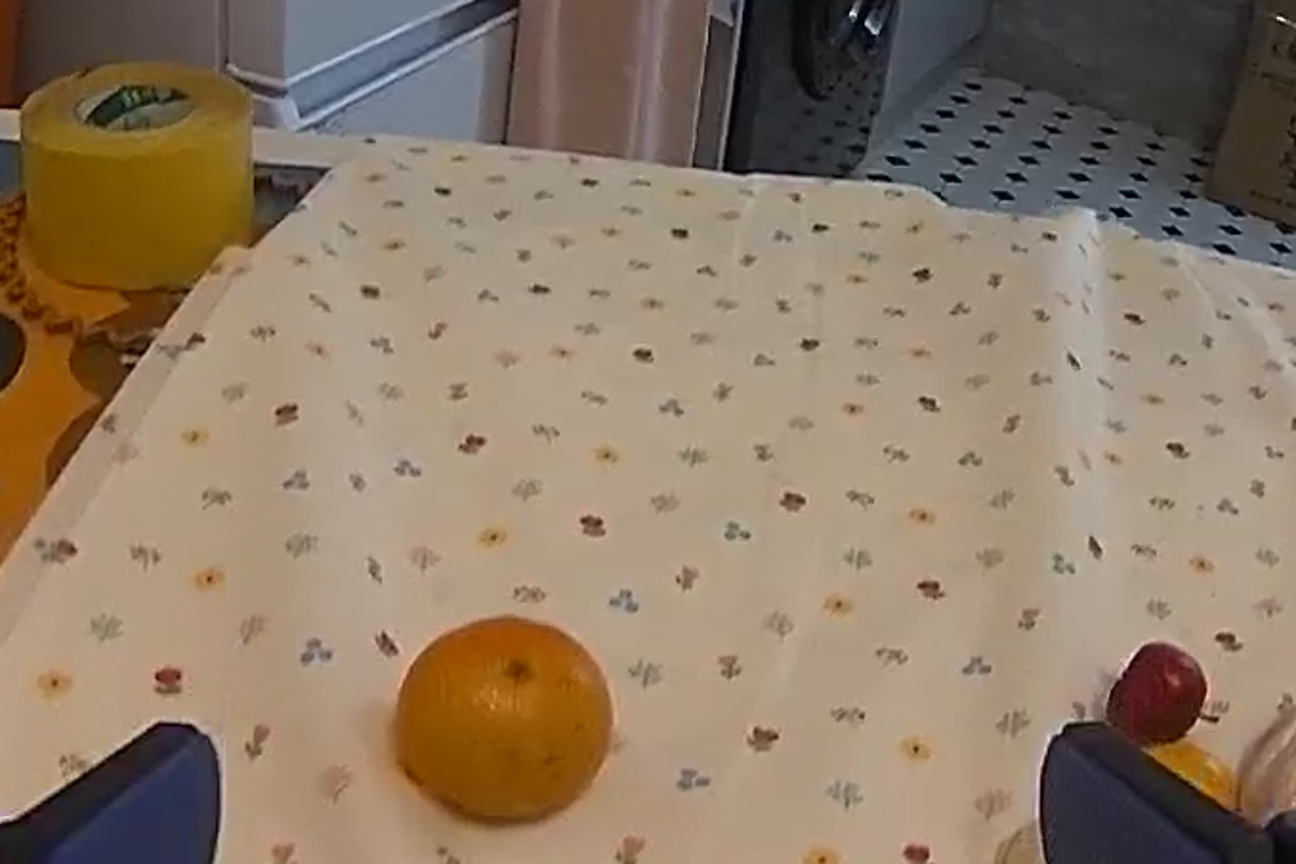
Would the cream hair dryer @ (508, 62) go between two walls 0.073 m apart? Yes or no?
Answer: Not in the image
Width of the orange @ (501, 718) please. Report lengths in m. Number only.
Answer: 0.044
